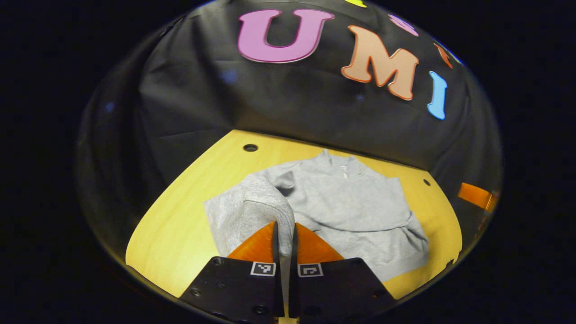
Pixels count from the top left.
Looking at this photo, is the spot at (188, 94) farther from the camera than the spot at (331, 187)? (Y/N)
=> Y
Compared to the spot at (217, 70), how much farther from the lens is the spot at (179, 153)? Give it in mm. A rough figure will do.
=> 143mm
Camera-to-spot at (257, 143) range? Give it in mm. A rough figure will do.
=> 503mm
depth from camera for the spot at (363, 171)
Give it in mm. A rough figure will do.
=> 409mm
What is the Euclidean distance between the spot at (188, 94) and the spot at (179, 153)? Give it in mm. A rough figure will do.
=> 297mm
